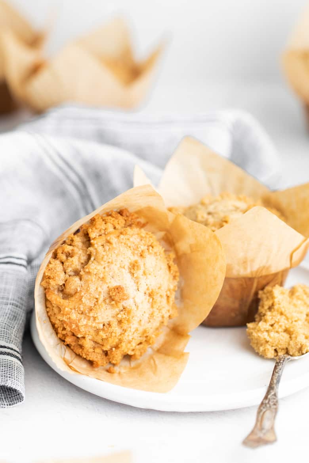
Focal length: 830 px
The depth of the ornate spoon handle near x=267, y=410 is 14.5 inches.
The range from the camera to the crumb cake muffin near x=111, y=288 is 15.4 inches.
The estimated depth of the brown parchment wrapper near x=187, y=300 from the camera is 16.6 inches.
